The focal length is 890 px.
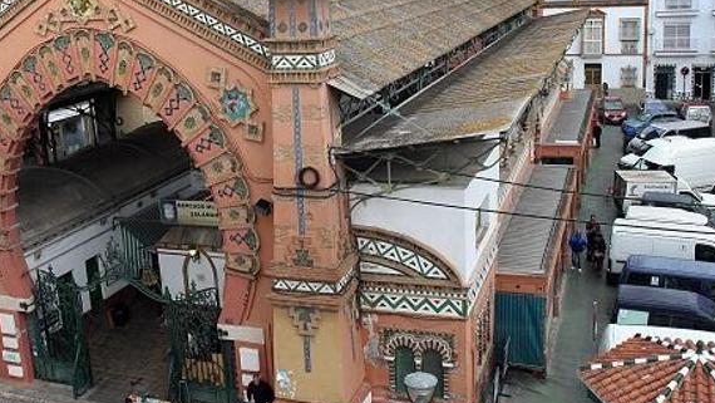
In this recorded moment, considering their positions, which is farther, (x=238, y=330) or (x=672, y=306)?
(x=672, y=306)

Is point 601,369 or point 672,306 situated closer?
point 601,369

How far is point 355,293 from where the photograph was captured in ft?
57.0

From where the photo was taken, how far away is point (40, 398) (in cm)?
2070

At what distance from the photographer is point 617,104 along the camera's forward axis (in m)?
50.0

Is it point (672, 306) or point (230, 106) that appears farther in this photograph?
point (672, 306)

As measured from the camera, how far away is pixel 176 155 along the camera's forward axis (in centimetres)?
2716

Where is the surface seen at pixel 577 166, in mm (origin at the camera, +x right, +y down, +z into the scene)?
(7855, -1268, 32030)

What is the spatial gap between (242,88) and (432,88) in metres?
7.24

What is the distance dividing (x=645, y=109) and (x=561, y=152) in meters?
18.3

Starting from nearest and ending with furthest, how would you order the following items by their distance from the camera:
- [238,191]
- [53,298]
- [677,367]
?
[677,367] → [238,191] → [53,298]

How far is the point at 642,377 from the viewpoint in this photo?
14776 mm

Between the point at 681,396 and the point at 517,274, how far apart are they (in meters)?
6.63

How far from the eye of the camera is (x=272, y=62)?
15846mm

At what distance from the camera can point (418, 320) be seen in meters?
17.5

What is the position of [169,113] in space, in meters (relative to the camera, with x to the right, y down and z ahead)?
(-3.74, -1.75, 17.51)

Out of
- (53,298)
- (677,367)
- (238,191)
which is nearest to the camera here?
(677,367)

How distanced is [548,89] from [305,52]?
19541mm

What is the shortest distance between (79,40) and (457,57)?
39.9 feet

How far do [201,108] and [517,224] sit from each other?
9946mm

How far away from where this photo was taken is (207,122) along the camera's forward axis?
17275 millimetres

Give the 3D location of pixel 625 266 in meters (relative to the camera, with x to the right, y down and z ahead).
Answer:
(7.52, 1.82, 25.42)

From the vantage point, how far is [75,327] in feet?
67.4
